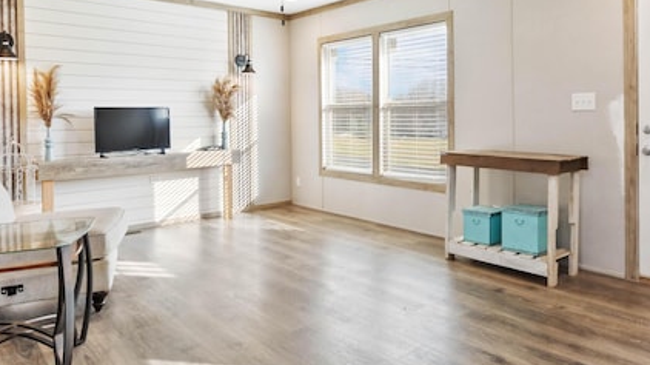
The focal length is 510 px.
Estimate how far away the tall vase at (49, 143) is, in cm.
464.1
